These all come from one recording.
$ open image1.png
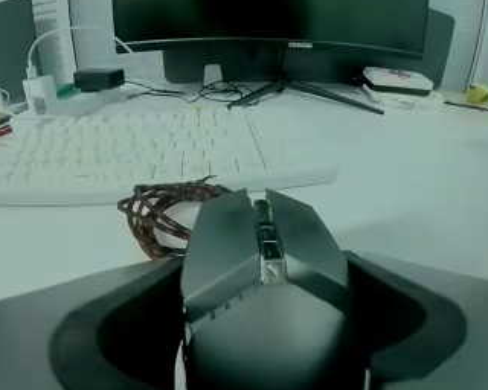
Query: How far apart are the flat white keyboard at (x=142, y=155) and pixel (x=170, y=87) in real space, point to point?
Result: 326 mm
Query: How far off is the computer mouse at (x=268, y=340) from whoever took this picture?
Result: 87 mm
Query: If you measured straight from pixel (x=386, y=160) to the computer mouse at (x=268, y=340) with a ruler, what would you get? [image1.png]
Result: 247 mm
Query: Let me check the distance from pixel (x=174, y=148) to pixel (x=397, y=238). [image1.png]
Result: 206 mm
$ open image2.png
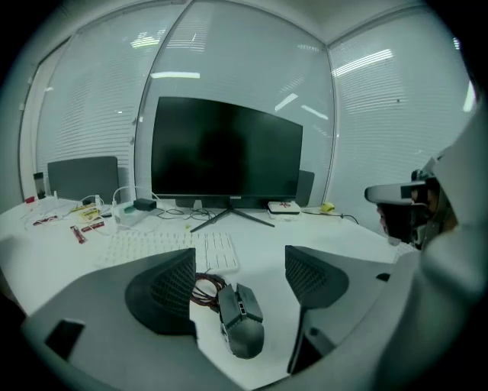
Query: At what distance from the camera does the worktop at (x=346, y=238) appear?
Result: 399 mm
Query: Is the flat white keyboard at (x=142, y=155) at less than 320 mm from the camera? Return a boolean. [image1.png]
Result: true
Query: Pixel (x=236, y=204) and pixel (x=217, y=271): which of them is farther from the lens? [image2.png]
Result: pixel (x=236, y=204)
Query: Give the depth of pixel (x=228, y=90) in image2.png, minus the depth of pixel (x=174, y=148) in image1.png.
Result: 252 mm
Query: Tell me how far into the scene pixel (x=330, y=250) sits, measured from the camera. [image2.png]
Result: 326 mm
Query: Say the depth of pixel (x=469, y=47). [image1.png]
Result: 478 mm
